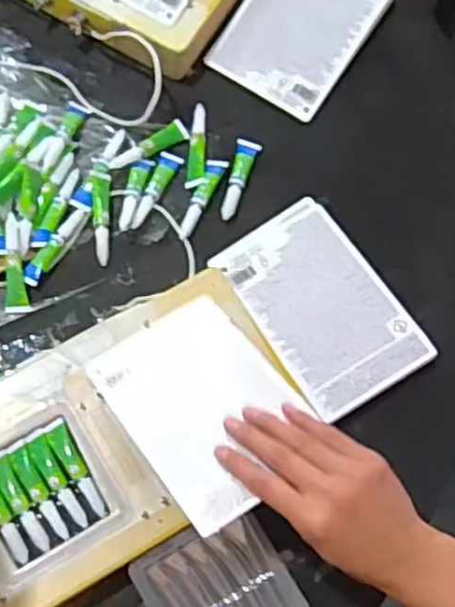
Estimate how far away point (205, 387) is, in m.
0.491
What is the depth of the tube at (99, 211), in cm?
59.9
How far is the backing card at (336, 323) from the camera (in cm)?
58.2
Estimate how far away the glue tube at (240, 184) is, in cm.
61.4
